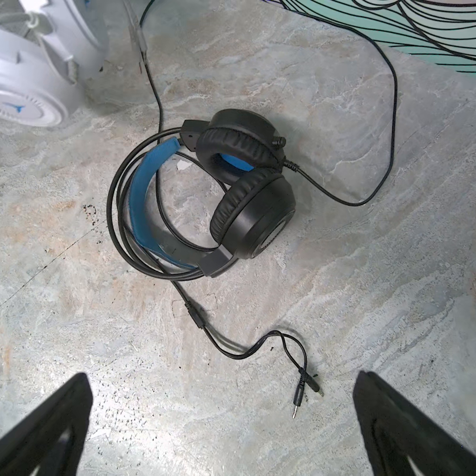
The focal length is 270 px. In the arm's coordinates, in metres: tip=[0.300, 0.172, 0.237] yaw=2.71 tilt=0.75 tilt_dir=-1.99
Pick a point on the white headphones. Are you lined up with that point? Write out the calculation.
White headphones: at (14, 76)
Going straight down, the gripper lands at: (222, 337)
Offset right in the picture: about -0.169 m
Offset up in the picture: about 0.202 m
Picture right, in the arm's axes = (cos(yaw), sin(yaw)) = (cos(2.71), sin(2.71)) = (-0.908, 0.418)
Picture up, in the arm's axes = (-sin(yaw), cos(yaw)) = (-0.418, -0.908)
Move = offset right * picture right + offset up * picture up = -0.169 * (-0.908, 0.418) + 0.202 * (-0.418, -0.908) = (0.069, -0.254) m
New position = tip + move = (0.300, 0.172) + (0.069, -0.254) = (0.369, -0.082) m
Length of the move = sqrt(0.069^2 + (-0.254)^2) = 0.263 m
Lined up (within 0.02 m)? 0.263 >= 0.02, so no
